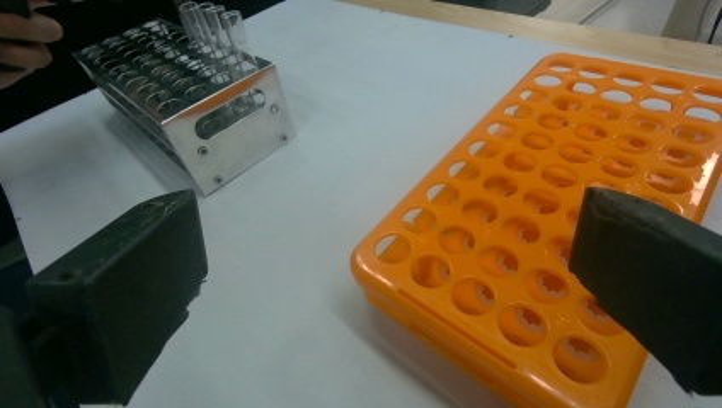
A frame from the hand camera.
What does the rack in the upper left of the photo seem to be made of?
It seems to be made of shiny metal.
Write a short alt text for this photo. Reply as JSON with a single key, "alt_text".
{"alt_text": "Two dark gripper fingers over a white tabletop holding two racks with round holes, one of them with a few clear tubes in it."}
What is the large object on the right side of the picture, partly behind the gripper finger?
An orange tube rack
Tell me the distance between the camera and the point at 375,354. Use cm.
20.0
